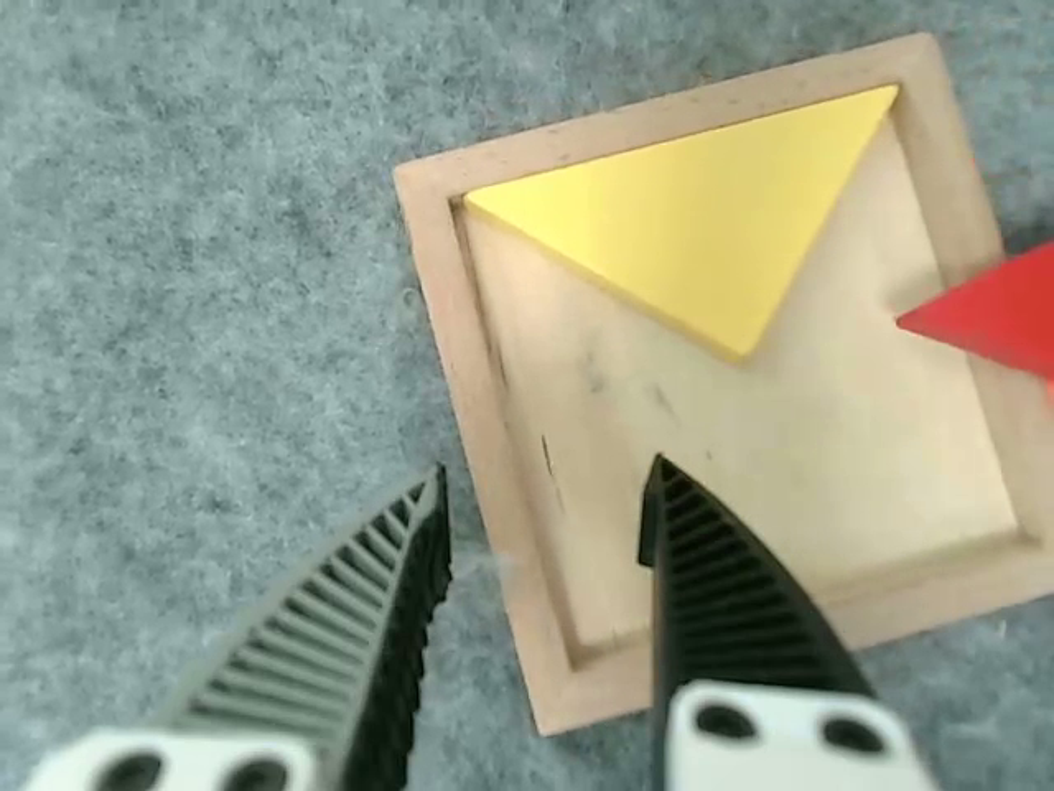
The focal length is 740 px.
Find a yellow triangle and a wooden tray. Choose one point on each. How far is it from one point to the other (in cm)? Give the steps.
Yellow triangle: at (697, 226), depth: about 15.7 cm
Wooden tray: at (883, 457), depth: about 16.1 cm
Difference across the image: about 6.4 cm
Depth difference = 16.1 - 15.7 = 0.4 cm
Total distance = sqrt(difference across the image^2 + depth difference^2) = sqrt(6.4^2 + 0.4^2) = 6.4 cm
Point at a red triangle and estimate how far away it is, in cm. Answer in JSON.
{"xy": [997, 317], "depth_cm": 14.9}
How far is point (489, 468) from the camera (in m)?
0.16
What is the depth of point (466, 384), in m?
0.16
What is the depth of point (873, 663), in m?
0.16
